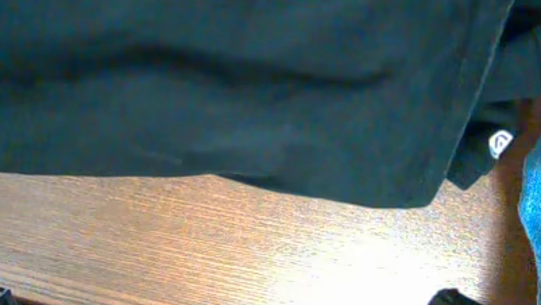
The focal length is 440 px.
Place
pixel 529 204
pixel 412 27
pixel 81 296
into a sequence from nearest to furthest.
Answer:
pixel 412 27 → pixel 529 204 → pixel 81 296

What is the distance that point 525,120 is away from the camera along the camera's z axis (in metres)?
0.29

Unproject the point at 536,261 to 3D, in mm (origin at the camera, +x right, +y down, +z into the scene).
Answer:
(154, 63, 272)

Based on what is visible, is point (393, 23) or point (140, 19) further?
point (140, 19)

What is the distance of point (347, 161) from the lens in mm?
260

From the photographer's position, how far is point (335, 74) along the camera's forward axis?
0.795ft

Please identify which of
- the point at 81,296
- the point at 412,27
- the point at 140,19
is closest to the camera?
the point at 412,27

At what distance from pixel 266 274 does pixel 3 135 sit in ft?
0.64

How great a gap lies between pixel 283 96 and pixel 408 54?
67mm

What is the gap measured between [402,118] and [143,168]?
0.513 ft

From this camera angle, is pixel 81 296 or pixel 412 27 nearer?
pixel 412 27

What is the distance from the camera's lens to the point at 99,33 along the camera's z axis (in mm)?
249

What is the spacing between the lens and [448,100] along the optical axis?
23.5cm

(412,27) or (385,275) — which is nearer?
(412,27)

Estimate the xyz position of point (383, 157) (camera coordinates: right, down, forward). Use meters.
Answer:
(0.063, 0.003, 0.257)

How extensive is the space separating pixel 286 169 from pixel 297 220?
0.04 m

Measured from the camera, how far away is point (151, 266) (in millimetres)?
296

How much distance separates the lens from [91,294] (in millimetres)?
298

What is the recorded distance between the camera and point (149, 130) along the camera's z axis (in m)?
0.26

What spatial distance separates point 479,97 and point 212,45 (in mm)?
147

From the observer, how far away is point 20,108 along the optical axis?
255 millimetres

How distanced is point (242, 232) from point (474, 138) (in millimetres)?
154

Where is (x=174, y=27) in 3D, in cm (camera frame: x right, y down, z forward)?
(-5.5, -7.1, 24.5)
